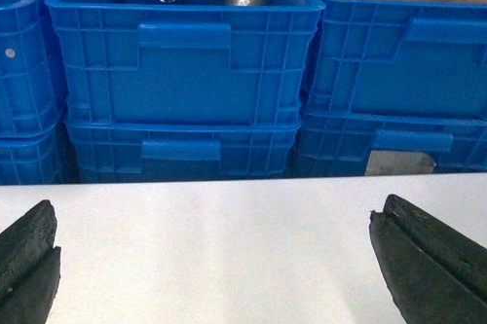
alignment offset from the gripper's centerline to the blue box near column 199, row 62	right 0.4 inches; down 4.3 inches
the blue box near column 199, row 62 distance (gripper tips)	14.9 inches
